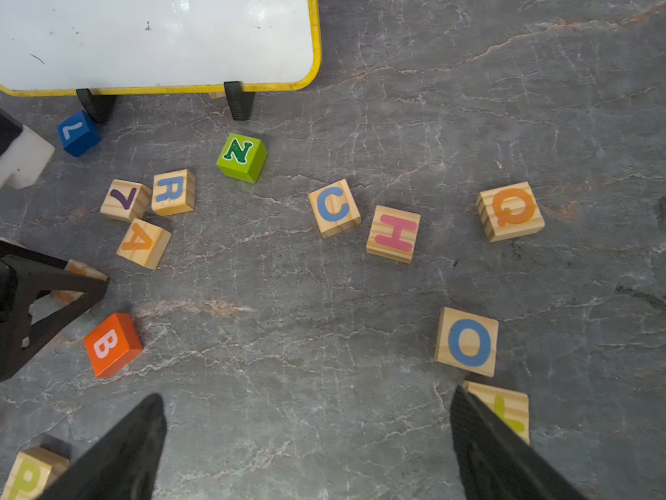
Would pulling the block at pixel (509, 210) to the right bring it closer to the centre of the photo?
no
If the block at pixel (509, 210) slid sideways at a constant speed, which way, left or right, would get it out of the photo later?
left
